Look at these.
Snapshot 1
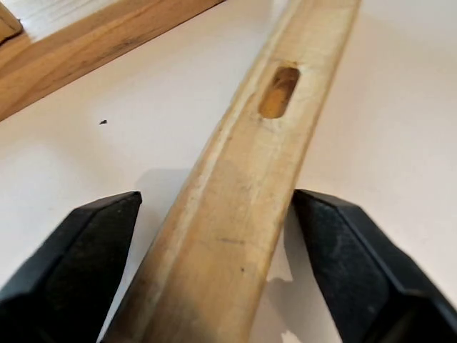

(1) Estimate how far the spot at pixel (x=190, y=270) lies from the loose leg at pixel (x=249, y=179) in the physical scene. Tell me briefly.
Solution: Roughly 3.8 centimeters in a straight line.
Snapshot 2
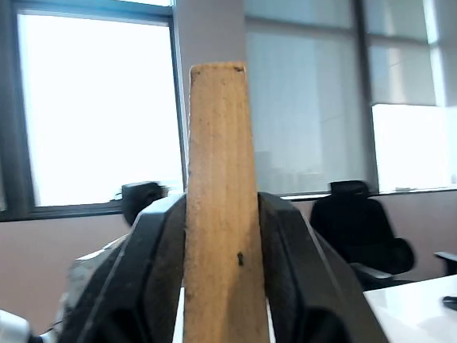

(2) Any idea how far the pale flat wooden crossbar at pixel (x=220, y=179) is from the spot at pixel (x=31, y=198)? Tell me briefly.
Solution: Approximately 166.0 centimeters.
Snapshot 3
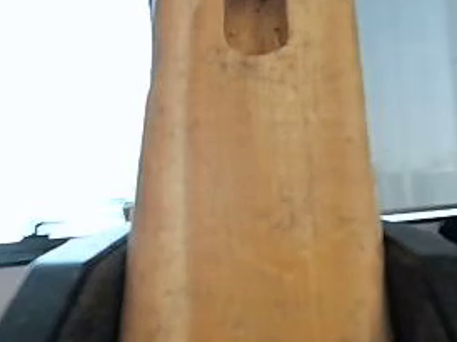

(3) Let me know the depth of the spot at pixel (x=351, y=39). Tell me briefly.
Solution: About 8.5 centimeters from the camera.
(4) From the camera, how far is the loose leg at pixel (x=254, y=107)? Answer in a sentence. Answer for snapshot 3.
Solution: The depth is 7.9 centimeters.
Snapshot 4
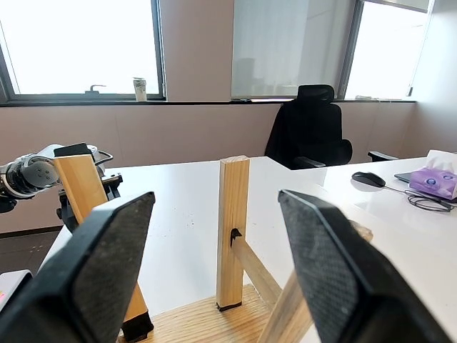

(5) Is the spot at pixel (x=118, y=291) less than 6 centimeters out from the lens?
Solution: No.
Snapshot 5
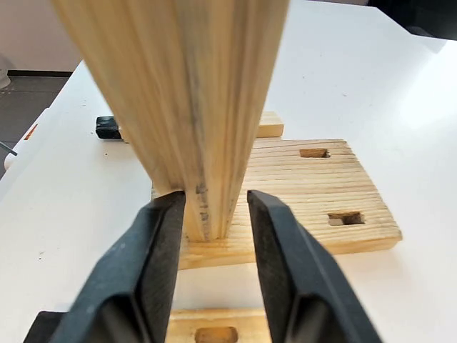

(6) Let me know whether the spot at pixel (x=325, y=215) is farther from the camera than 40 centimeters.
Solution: No.
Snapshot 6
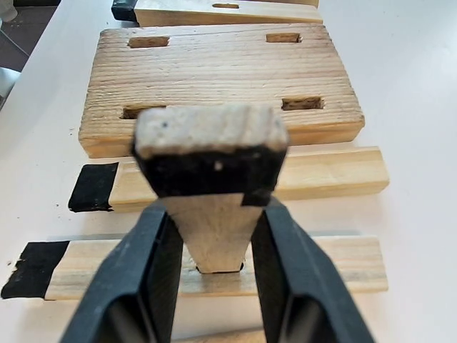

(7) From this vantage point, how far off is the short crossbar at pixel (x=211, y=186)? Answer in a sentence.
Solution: The camera is 5.7 centimeters from the short crossbar at pixel (x=211, y=186).
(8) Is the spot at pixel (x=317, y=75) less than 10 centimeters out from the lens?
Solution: No.
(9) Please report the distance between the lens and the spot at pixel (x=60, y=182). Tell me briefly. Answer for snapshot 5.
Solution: 23.4 centimeters, roughly.
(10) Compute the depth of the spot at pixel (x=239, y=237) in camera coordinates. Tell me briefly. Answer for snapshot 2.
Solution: Estimated at 8.2 centimeters.
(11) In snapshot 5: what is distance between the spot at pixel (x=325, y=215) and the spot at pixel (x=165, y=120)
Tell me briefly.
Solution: Estimated: 16.4 centimeters.
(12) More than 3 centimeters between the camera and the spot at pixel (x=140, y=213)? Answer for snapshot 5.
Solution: Yes.
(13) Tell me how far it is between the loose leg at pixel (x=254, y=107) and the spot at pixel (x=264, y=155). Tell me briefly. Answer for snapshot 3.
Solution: About 0.8 centimeters apart.
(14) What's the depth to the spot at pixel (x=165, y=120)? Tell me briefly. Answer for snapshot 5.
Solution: Roughly 6.8 centimeters.
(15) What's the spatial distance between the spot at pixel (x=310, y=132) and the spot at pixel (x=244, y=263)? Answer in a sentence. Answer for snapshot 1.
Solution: That's roughly 6.0 centimeters.
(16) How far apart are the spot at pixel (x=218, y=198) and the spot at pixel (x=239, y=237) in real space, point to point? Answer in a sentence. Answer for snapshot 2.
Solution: My estimate is 1.6 centimeters.
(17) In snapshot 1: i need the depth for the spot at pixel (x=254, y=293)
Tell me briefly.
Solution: Estimated at 6.6 centimeters.
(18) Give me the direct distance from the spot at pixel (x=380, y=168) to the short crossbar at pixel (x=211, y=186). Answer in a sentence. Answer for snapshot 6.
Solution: I get 14.9 centimeters.
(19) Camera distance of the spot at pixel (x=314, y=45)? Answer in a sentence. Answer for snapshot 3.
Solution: Its depth is about 8.3 centimeters.
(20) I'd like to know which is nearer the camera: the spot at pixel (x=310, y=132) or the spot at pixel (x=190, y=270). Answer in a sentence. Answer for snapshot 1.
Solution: The spot at pixel (x=190, y=270) is nearer.
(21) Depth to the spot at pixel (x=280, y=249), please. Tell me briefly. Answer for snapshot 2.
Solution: Somewhere near 6.3 centimeters.
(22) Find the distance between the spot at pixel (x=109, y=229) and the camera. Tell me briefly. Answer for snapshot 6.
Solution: Depth: 15.7 centimeters.
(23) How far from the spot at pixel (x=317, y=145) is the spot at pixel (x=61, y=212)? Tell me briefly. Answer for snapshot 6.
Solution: Around 20.5 centimeters.
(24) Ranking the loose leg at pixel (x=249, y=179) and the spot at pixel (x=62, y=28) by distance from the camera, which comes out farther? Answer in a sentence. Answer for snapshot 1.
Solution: The spot at pixel (x=62, y=28) sits farther back.
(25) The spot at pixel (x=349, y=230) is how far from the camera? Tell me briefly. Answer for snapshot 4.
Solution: 6.5 centimeters, roughly.
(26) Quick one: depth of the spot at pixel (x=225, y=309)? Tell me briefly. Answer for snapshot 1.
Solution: 6.4 centimeters, roughly.
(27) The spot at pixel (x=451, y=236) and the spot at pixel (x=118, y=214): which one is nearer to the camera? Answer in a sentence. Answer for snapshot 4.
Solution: The spot at pixel (x=118, y=214) is closest.
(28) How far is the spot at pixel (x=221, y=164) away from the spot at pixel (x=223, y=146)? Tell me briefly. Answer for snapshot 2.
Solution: Around 0.8 centimeters.
